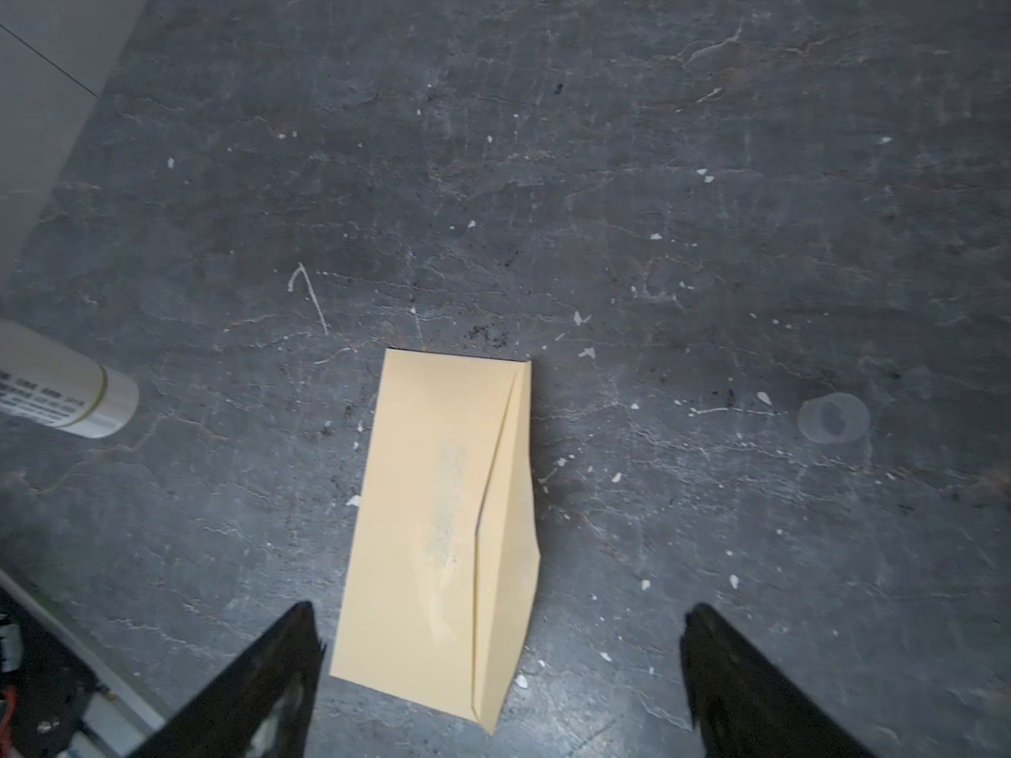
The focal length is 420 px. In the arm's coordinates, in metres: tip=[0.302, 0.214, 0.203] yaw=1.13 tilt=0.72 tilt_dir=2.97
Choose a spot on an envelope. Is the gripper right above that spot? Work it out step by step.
Envelope: at (443, 561)
Spot straight below the gripper: (564, 529)
Offset right in the image ≈ -0.083 m
Offset up in the image ≈ -0.021 m
Image right, in the arm's axes = (cos(yaw), sin(yaw)) = (cos(1.13), sin(1.13)) = (0.427, 0.904)
Image up, in the arm's axes = (-sin(yaw), cos(yaw)) = (-0.904, 0.427)
Move = offset right × image right + offset up × image up = -0.083 × (0.427, 0.904) + (-0.021) × (-0.904, 0.427) = (-0.016, -0.084) m
New position = tip + move = (0.302, 0.214) + (-0.016, -0.084) = (0.286, 0.130) m
Length of the move = √((-0.016)² + (-0.084)²) = 0.086 m
Lined up (within 0.02 m)? 0.086 ≥ 0.02, so no
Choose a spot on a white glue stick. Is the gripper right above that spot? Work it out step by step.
White glue stick: at (26, 374)
Spot straight below the gripper: (564, 529)
Offset right in the image ≈ -0.146 m
Offset up in the image ≈ 0.059 m
Image right, in the arm's axes = (cos(yaw), sin(yaw)) = (cos(1.13), sin(1.13)) = (0.427, 0.904)
Image up, in the arm's axes = (-sin(yaw), cos(yaw)) = (-0.904, 0.427)
Move = offset right × image right + offset up × image up = -0.146 × (0.427, 0.904) + 0.059 × (-0.904, 0.427) = (-0.116, -0.107) m
New position = tip + move = (0.302, 0.214) + (-0.116, -0.107) = (0.186, 0.107) m
Length of the move = √((-0.116)² + (-0.107)²) = 0.158 m
Lined up (within 0.02 m)? 0.158 ≥ 0.02, so no
